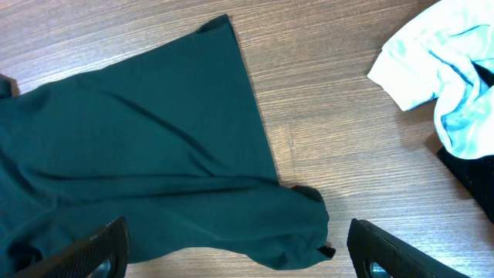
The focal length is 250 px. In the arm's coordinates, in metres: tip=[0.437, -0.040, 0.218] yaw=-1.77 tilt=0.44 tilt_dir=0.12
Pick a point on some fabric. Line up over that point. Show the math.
Fabric: pixel (134, 142)
Where the gripper would land: (271, 163)
Error right in the picture ≈ -0.191 m
Error up in the picture ≈ 0.025 m
Picture right, in the arm's axes = (cos(yaw), sin(yaw)) = (cos(-1.77), sin(-1.77)) = (-0.198, -0.980)
Picture up, in the arm's axes = (-sin(yaw), cos(yaw)) = (0.980, -0.198)
Move = error right × picture right + error up × picture up = -0.191 × (-0.198, -0.980) + 0.025 × (0.980, -0.198) = (0.062, 0.182) m
Goal = tip + move = (0.437, -0.040) + (0.062, 0.182) = (0.499, 0.142) m
Length of the move = √(0.062² + 0.182²) = 0.192 m
Lined up before moving (within 0.02 m)? 0.192 ≥ 0.02, so no
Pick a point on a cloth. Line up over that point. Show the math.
Cloth: pixel (422, 70)
Where the gripper would land: (271, 163)
Error right in the picture ≈ 0.156 m
Error up in the picture ≈ 0.104 m
Picture right, in the arm's axes = (cos(yaw), sin(yaw)) = (cos(-1.77), sin(-1.77)) = (-0.198, -0.980)
Picture up, in the arm's axes = (-sin(yaw), cos(yaw)) = (0.980, -0.198)
Move = error right × picture right + error up × picture up = 0.156 × (-0.198, -0.980) + 0.104 × (0.980, -0.198) = (0.071, -0.173) m
Goal = tip + move = (0.437, -0.040) + (0.071, -0.173) = (0.508, -0.213) m
Length of the move = √(0.071² + (-0.173)²) = 0.187 m
Lined up before moving (within 0.02 m)? 0.187 ≥ 0.02, so no
